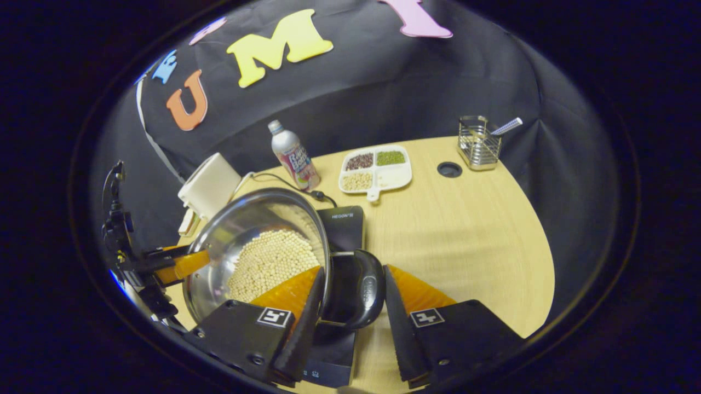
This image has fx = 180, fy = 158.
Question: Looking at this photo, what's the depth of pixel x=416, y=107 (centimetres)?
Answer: The camera is 35.8 centimetres from pixel x=416, y=107.

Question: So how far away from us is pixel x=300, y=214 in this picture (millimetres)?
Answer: About 193 millimetres from the camera.

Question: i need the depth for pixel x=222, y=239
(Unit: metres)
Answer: Approximately 0.208 metres.

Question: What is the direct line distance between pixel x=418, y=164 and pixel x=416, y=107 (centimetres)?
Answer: About 22.1 centimetres apart.

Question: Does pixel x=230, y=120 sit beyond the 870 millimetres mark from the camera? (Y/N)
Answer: N

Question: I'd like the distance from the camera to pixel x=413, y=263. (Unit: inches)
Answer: It's 6.7 inches away.

